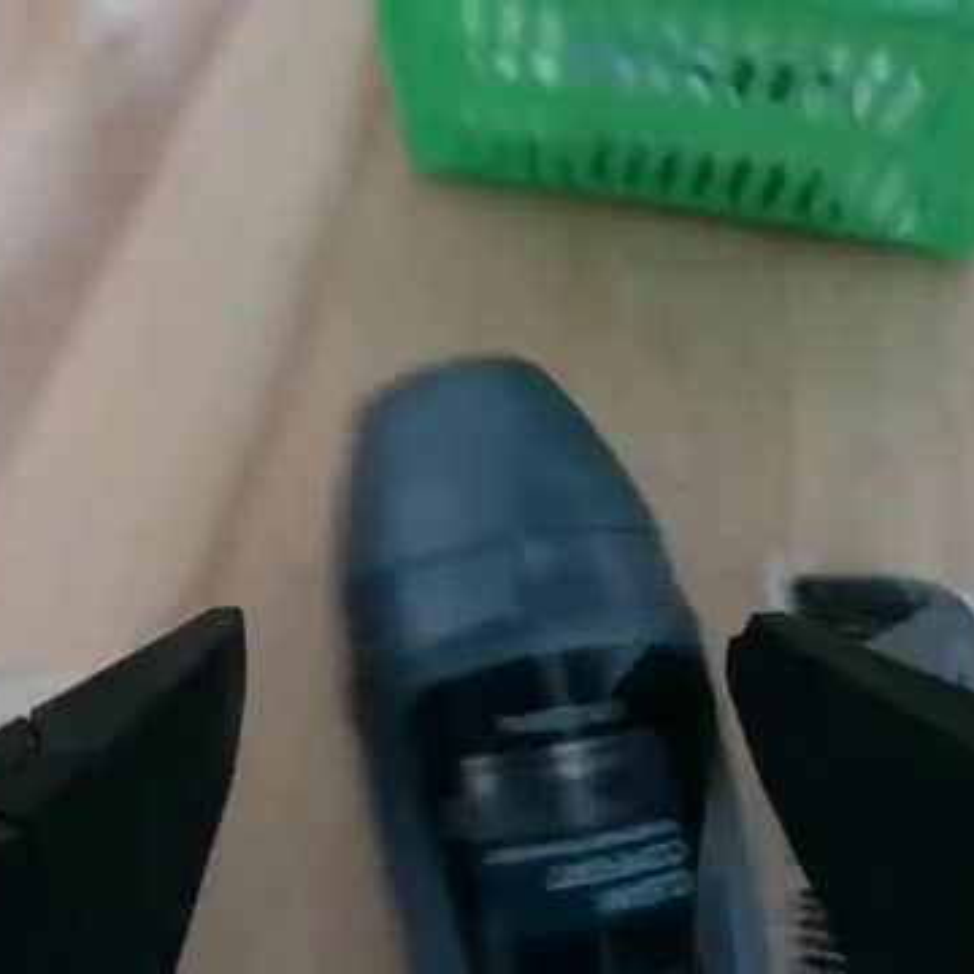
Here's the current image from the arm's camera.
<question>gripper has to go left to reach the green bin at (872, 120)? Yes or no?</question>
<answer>No</answer>
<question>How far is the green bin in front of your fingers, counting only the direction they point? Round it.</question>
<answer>Roughly 8 centimetres</answer>
